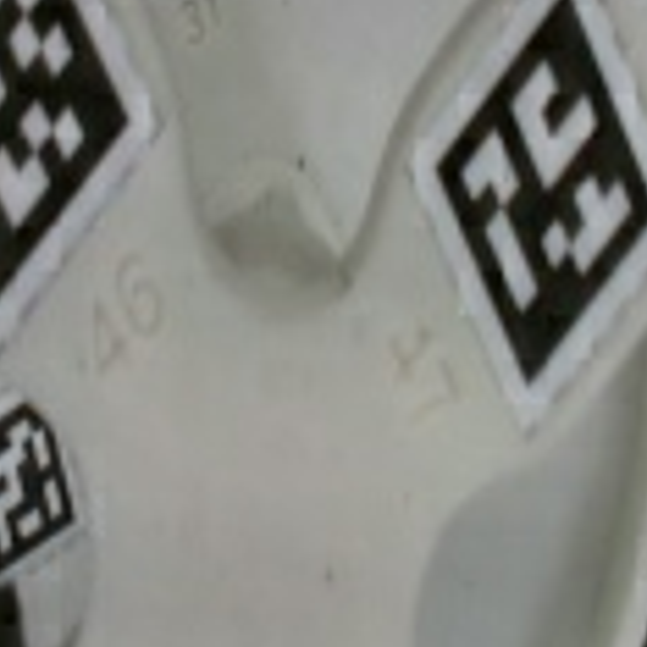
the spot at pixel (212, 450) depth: 10.1 centimetres.
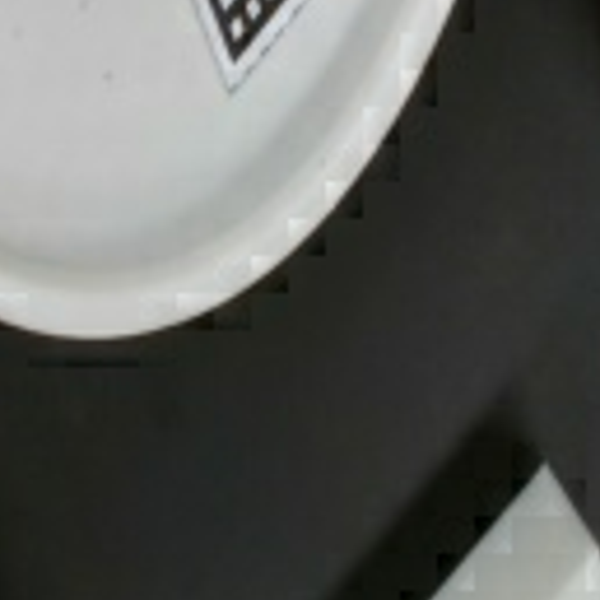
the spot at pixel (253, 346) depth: 19.8 centimetres.
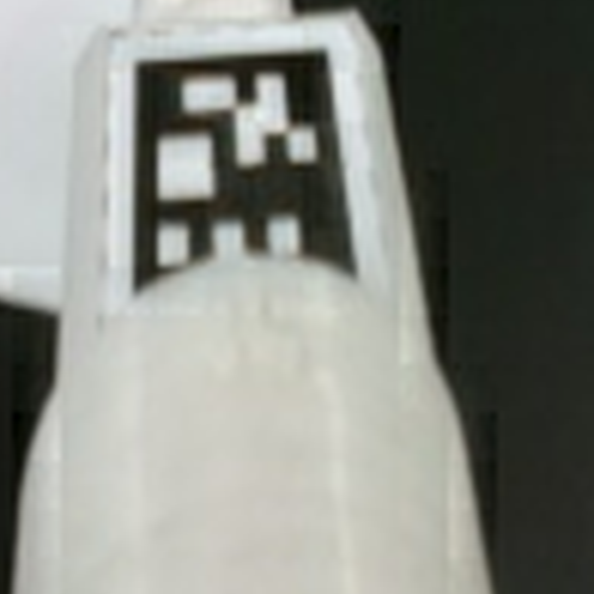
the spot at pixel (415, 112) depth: 17.8 centimetres.
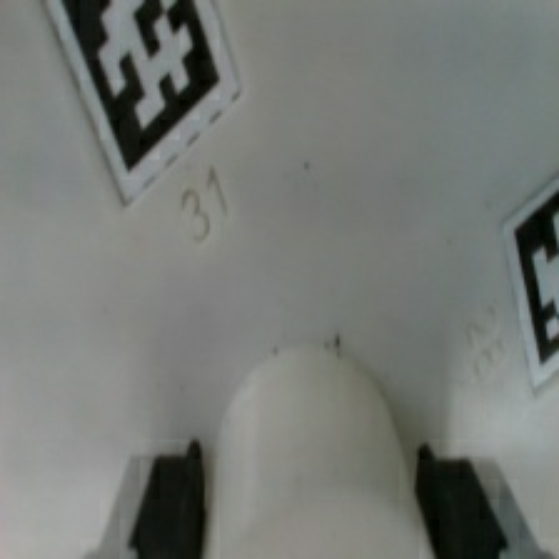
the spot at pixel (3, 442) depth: 8.1 centimetres.
